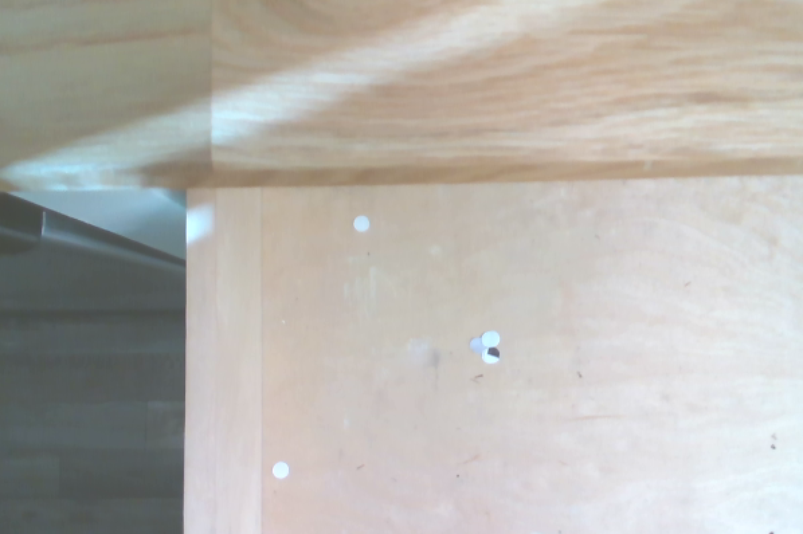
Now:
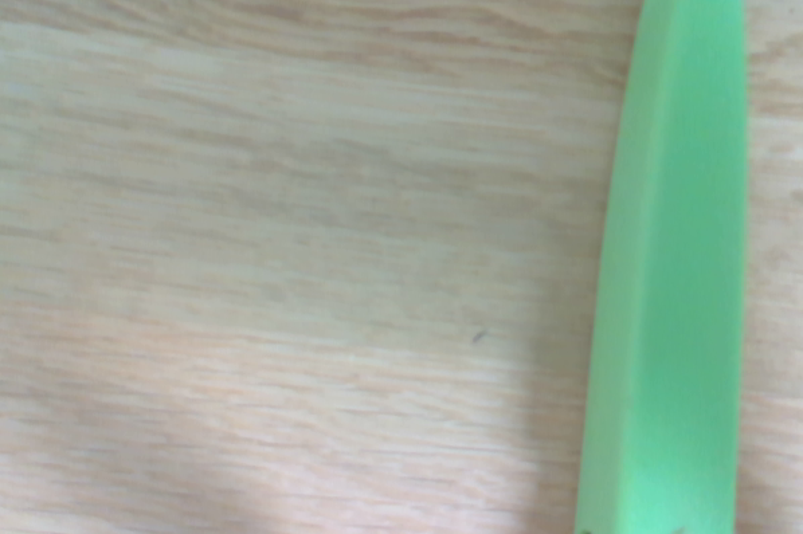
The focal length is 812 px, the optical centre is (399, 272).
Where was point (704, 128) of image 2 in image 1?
out of view
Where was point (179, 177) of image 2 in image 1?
out of view
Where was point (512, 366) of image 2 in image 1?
out of view
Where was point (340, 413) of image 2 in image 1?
out of view
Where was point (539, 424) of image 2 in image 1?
out of view
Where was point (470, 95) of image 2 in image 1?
out of view
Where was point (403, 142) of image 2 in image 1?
out of view
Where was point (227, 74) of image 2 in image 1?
out of view
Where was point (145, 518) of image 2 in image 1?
out of view
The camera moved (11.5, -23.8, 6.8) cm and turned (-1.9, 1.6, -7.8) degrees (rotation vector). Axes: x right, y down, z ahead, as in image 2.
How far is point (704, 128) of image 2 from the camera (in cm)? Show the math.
In image 1: out of view, so can't triangulate
Depth by eye ≈ 12.7 cm
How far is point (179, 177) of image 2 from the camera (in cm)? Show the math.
In image 1: out of view, so can't triangulate
Depth by eye ≈ 14.6 cm
